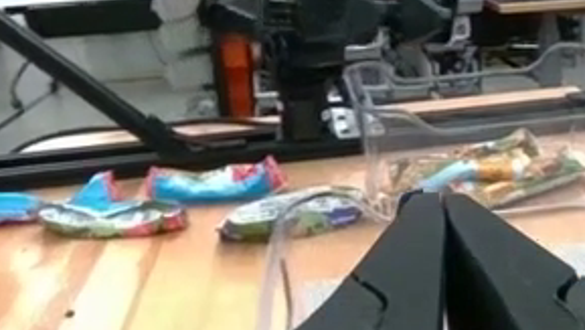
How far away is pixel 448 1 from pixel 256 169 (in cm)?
23.7

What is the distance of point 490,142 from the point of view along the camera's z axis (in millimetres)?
565

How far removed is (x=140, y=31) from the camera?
371.1 cm

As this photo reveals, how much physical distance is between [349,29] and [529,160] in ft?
0.637

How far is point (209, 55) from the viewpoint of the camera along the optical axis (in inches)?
100.05

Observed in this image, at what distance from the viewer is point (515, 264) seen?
0.076m

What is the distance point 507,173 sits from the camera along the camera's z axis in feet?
1.787

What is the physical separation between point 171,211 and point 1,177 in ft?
0.760

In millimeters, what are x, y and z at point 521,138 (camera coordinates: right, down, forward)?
(203, -23, 560)

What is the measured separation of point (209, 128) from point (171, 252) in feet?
0.890

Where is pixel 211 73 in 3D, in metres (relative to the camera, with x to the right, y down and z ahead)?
(-0.310, -0.363, 2.620)

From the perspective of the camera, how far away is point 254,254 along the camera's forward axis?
0.520 meters

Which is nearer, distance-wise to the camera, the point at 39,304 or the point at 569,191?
the point at 39,304

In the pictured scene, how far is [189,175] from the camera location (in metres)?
0.641

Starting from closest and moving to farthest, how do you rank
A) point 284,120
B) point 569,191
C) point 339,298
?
point 339,298, point 569,191, point 284,120

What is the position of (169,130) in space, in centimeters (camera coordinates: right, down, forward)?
(-12.7, -3.8, 70.8)

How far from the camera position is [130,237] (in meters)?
0.571

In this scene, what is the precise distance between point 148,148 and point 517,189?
38.9cm

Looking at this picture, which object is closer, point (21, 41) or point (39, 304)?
point (39, 304)

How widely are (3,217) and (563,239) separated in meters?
0.478

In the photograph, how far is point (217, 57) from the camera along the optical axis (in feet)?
8.194

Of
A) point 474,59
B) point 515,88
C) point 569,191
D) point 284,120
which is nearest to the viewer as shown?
point 569,191

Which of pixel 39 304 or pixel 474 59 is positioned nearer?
pixel 39 304
